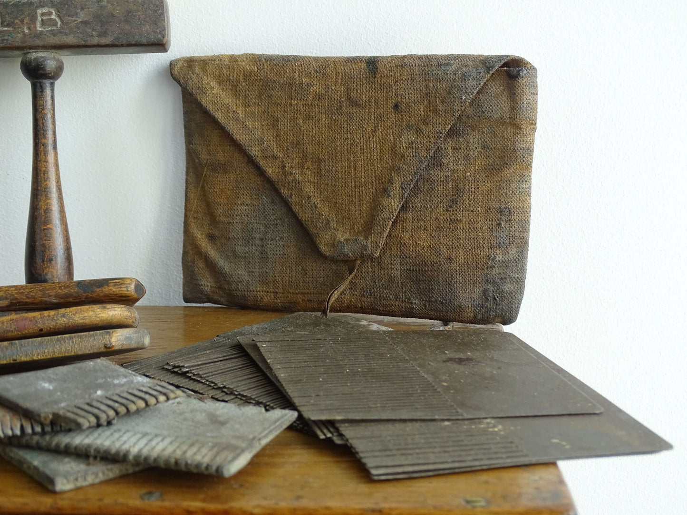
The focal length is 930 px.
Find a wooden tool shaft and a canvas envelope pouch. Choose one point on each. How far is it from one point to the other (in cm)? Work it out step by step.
Wooden tool shaft: at (46, 178), depth ≈ 54.6 cm
Canvas envelope pouch: at (357, 183), depth ≈ 55.0 cm
Gap across the image ≈ 18.2 cm
Depth gap = 55.0 - 54.6 = 0.4 cm
Straight-line distance = √(gap across the image² + depth gap²) = √(18.2² + 0.4²) = 18.2 cm
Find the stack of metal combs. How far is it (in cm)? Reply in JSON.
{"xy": [409, 395], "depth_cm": 41.3}
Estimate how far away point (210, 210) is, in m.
0.58
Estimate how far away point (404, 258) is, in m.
0.55
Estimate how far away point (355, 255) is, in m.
0.55
